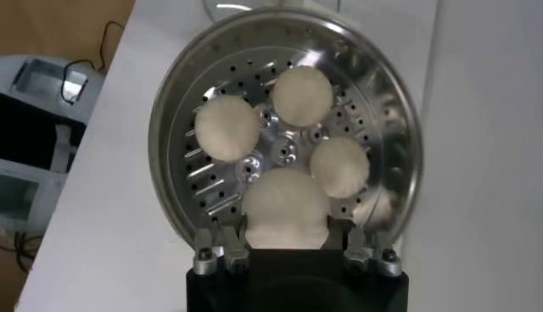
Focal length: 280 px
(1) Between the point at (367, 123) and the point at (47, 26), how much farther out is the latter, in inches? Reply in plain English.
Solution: The distance from the camera to the point at (47, 26) exceeds that to the point at (367, 123) by 31.0 in.
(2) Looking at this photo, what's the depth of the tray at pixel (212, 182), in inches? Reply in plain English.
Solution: From where the picture was taken, the tray at pixel (212, 182) is about 13.1 in away.
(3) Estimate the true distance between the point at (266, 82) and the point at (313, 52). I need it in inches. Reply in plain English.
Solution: The vector from the point at (266, 82) to the point at (313, 52) has a length of 2.9 in.
